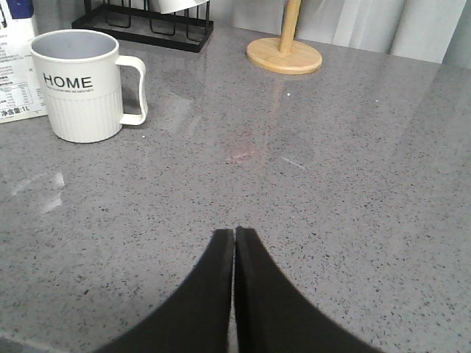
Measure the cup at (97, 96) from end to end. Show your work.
Physical span ≈ 12.3 cm
Endpoints: (79, 29), (109, 137)
Apparent span = √((109 − 79)² + (137 − 29)²) = 112 px
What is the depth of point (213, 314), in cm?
6.8
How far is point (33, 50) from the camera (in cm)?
34.8
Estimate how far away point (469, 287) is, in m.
0.302
